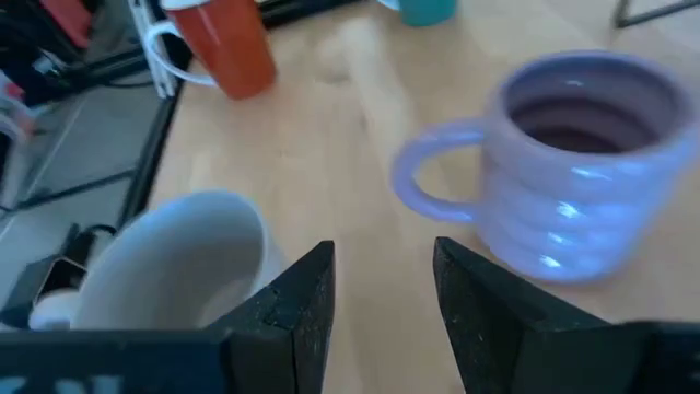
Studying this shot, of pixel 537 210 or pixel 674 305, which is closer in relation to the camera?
pixel 537 210

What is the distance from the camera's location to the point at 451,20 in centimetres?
43.4

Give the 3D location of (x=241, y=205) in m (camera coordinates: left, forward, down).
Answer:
(0.058, 0.189, 0.004)

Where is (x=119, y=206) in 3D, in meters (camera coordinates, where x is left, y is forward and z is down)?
(0.238, 0.364, 0.010)

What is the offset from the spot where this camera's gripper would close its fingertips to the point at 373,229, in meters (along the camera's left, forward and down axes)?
(-0.007, 0.160, 0.006)

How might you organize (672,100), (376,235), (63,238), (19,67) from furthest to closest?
(19,67), (63,238), (376,235), (672,100)

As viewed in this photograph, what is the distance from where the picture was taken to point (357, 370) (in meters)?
0.21

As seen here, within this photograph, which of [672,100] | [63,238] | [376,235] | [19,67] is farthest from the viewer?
[19,67]

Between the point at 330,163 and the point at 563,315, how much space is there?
277 millimetres

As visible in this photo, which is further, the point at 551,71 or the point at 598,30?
the point at 598,30

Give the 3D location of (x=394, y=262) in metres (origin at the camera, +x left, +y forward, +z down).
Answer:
(-0.030, 0.248, 0.045)

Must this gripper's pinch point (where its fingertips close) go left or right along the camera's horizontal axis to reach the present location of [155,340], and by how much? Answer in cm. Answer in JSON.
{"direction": "left", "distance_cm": 3.1}

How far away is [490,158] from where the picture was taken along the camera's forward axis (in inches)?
6.85

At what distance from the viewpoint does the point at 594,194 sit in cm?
14.6

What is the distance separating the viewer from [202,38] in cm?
37.2

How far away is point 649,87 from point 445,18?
320 millimetres

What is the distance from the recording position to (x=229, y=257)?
23.1 cm

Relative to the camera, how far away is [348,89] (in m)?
0.40

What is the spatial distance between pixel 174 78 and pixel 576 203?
524 mm

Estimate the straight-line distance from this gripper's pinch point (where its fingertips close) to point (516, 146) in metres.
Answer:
0.09

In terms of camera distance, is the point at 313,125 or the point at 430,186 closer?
the point at 430,186

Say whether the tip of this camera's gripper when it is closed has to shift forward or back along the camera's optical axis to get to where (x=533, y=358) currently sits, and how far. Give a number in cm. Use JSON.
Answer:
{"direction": "back", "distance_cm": 5.3}

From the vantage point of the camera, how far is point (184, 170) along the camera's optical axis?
37.8 cm

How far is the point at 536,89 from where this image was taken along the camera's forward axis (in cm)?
19.2

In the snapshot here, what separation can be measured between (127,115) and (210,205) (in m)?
0.40

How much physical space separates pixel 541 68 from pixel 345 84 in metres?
0.25

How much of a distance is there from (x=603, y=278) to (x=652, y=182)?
88 mm
